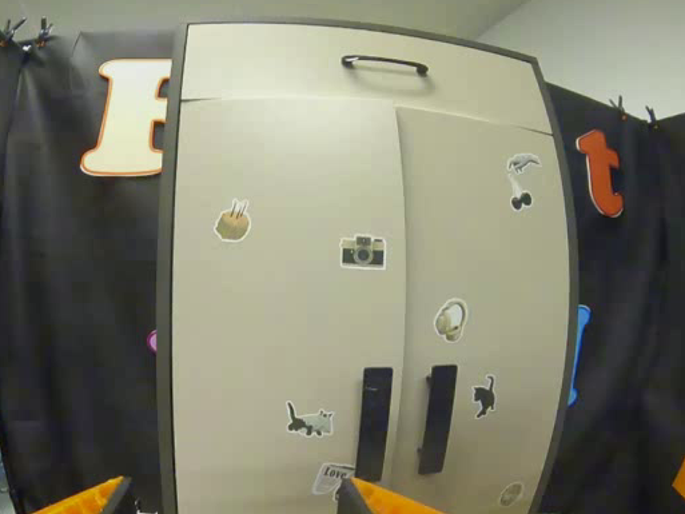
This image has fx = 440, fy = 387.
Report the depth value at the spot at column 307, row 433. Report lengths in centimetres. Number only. 41.8
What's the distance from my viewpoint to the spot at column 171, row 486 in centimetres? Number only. 39.4
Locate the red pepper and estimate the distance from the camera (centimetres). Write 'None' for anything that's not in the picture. None
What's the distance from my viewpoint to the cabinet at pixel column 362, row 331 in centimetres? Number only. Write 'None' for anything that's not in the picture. 44.1
